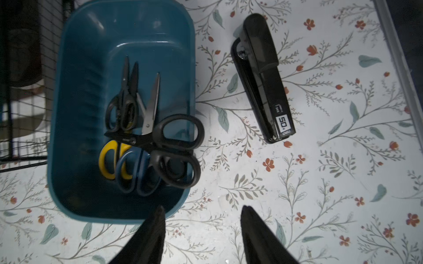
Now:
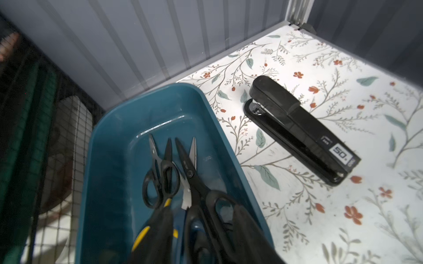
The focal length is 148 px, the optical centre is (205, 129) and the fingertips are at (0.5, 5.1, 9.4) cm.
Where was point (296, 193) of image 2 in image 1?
[238, 139]
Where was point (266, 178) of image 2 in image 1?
[221, 120]
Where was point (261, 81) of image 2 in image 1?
[255, 21]
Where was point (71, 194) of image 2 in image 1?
[42, 79]
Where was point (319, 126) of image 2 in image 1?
[281, 94]
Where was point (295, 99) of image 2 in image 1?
[276, 58]
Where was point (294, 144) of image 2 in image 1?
[257, 101]
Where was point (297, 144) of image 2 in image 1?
[259, 102]
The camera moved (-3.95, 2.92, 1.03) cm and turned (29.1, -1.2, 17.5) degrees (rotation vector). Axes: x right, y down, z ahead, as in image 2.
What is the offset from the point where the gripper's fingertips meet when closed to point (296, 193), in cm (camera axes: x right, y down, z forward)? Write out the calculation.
Match in image 1: (238, 139)
Lens distortion: small
Without the rotation = (238, 139) rotated by (-29.1, 1.2, -17.5) degrees = (262, 210)
Shift in x = 262 - 296 = -34 px
Pixels from centre = 262 - 205 = 57 px
Depth = (focal length * move right - pixels from centre * move ahead) / shift = (148 * (-3.95) - 57 * 1.03) / (-34) = (-584.6 - 58.71) / (-34) = -643.31 / (-34) = 18.9 cm
Right of the camera ~ 11.6 cm
Down from the camera ~ 7.7 cm
From the fingertips = (right, down, depth) - fingertips = (11.6, 7.7, 18.9) - (0.5, 5.1, 9.4) = (11.1, 2.6, 9.5) cm
Between the fingers? no
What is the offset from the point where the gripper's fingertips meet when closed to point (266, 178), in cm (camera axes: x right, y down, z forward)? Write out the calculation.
Match in image 1: (221, 120)
Lens distortion: small
Without the rotation = (221, 120) rotated by (-29.1, 1.2, -17.5) degrees = (234, 193)
Shift in x = 234 - 266 = -32 px
Pixels from centre = 234 - 205 = 29 px
Depth = (focal length * move right - pixels from centre * move ahead) / shift = (148 * (-3.95) - 29 * 1.03) / (-32) = (-584.6 - 29.87) / (-32) = -614.47 / (-32) = 19.2 cm
Right of the camera ~ 8.0 cm
Down from the camera ~ 5.9 cm
From the fingertips = (right, down, depth) - fingertips = (8.0, 5.9, 19.2) - (0.5, 5.1, 9.4) = (7.5, 0.8, 9.8) cm
Between the fingers? no
